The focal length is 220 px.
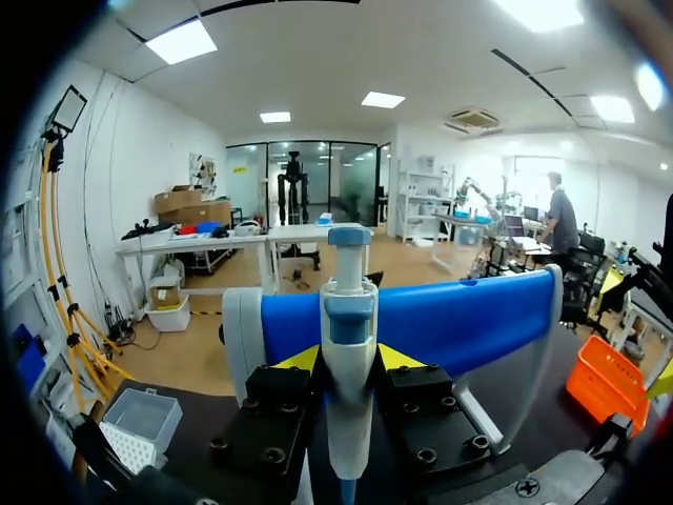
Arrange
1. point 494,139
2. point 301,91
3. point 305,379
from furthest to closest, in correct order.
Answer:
point 494,139 > point 301,91 > point 305,379

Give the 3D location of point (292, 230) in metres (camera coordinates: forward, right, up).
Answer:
(1.773, -0.443, 0.265)

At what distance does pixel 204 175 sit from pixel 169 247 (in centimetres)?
311.1

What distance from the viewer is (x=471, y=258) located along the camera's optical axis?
3581mm

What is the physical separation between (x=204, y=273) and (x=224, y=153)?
3542mm

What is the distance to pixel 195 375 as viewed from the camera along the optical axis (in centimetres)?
110.5

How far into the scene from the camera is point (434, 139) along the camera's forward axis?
4053 millimetres

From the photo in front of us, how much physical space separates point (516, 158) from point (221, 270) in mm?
7070

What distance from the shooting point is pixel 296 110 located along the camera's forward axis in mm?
3423

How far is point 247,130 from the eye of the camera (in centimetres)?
433.1

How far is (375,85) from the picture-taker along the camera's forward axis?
2377 mm

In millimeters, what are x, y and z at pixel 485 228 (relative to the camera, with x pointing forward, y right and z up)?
(2621, 1892, 474)

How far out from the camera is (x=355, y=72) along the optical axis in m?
2.021

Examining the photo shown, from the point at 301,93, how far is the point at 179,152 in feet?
7.066

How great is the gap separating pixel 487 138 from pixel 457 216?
2.273m

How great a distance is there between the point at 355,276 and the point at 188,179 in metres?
4.228

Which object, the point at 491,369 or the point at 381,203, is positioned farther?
the point at 381,203

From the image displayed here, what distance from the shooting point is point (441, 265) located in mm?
3064

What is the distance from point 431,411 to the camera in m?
0.061

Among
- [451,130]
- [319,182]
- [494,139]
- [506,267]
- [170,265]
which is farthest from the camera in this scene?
[319,182]

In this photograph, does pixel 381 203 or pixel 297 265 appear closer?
pixel 297 265

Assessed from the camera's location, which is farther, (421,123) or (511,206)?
(421,123)

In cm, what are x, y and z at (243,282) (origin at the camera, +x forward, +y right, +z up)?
(252.3, -127.0, -23.4)
